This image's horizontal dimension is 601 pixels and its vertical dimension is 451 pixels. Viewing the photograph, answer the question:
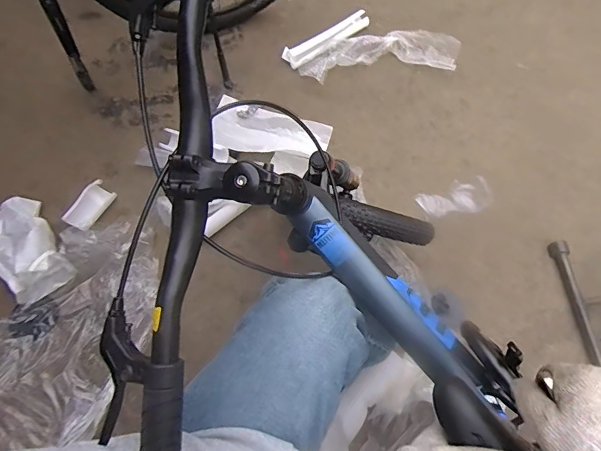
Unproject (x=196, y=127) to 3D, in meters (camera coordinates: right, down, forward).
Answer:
(-0.093, -0.089, 0.381)

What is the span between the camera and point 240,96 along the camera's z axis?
4.281 feet

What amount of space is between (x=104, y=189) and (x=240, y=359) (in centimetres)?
82.3

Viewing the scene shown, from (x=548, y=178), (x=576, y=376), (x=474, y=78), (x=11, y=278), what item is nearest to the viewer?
(x=576, y=376)

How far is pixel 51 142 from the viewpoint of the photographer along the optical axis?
1229mm

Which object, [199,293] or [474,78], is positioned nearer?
[199,293]

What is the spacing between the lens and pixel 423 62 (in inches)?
53.30

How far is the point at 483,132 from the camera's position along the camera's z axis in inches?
48.42

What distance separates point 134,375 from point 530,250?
3.267 ft

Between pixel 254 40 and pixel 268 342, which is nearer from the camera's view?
pixel 268 342

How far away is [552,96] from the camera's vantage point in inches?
50.57

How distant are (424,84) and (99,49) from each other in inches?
41.19

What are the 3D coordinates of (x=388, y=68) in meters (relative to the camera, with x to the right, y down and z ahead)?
(0.296, -0.526, 1.360)

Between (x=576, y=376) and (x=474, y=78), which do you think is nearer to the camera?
(x=576, y=376)

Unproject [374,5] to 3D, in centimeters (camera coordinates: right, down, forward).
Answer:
(29.1, -85.9, 159.3)

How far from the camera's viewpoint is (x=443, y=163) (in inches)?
46.57

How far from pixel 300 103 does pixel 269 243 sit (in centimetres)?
53.8

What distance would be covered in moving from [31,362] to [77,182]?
47.8cm

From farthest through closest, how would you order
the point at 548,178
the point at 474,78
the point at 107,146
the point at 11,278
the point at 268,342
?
the point at 474,78 → the point at 107,146 → the point at 548,178 → the point at 11,278 → the point at 268,342

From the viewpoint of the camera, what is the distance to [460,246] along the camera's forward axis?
1.042 metres

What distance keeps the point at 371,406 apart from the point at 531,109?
1.037 meters

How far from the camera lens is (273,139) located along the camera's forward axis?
1.266 m

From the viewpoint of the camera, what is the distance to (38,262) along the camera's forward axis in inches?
37.81
